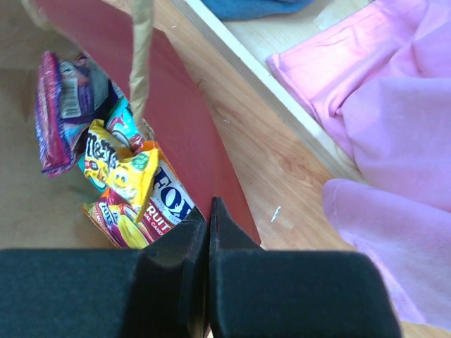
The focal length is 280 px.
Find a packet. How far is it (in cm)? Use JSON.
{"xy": [72, 87], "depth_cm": 26.4}
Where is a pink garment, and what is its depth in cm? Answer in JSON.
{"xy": [384, 65], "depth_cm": 39.0}
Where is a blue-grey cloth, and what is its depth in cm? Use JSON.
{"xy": [226, 13], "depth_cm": 39.1}
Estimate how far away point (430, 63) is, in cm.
33.3
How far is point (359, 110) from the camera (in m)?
0.349
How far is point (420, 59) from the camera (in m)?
0.351
